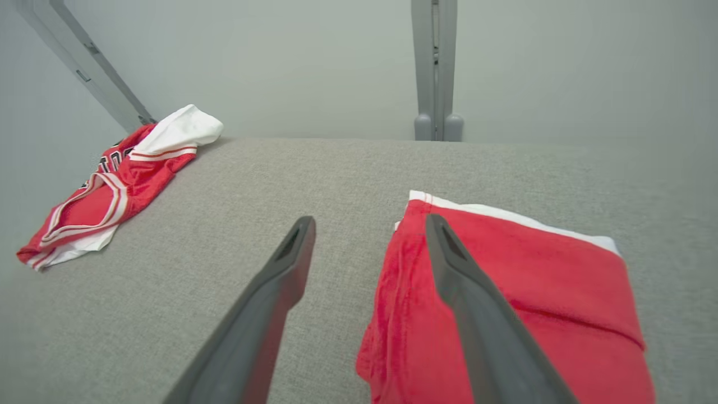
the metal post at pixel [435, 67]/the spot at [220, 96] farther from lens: the spot at [220, 96]
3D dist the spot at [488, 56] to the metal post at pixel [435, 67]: 9.8 cm
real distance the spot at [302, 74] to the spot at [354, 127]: 17.8 cm
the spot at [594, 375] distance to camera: 13.6 cm
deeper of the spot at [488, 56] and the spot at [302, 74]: the spot at [302, 74]
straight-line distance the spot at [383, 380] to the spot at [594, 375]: 10.9 cm
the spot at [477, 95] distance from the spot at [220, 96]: 69.5 cm
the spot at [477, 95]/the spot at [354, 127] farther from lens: the spot at [354, 127]
